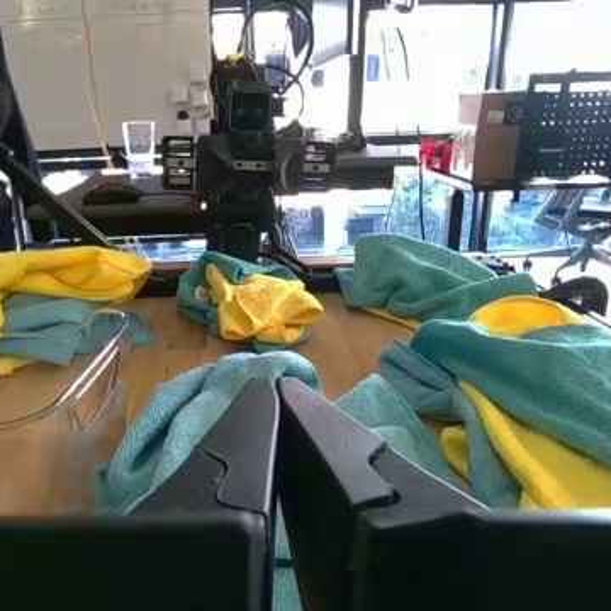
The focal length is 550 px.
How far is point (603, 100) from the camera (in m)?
2.19
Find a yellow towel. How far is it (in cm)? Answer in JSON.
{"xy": [269, 306], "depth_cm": 58.3}
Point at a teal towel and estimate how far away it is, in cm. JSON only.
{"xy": [60, 316], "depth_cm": 55.8}
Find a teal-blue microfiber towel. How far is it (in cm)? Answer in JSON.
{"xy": [411, 279], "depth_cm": 64.3}
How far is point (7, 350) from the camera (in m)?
0.54
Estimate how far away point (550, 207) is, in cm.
350.9
